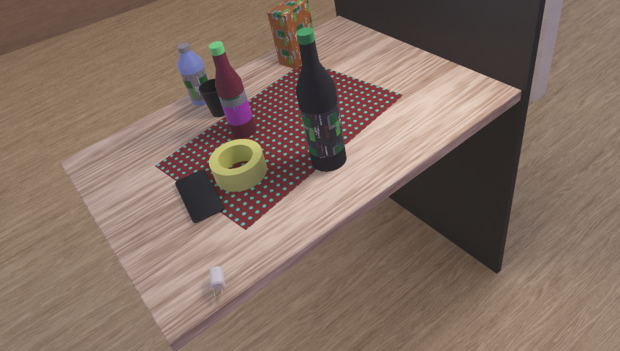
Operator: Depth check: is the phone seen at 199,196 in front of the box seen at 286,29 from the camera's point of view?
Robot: Yes.
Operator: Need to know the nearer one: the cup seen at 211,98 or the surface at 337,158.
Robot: surface at 337,158
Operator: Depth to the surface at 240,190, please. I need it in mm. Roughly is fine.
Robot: 1031
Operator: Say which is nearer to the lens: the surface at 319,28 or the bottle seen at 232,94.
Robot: bottle seen at 232,94
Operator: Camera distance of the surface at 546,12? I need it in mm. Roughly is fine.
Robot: 1892
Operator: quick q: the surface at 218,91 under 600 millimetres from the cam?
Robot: No.
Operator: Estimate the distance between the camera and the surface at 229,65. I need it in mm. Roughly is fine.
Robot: 1057
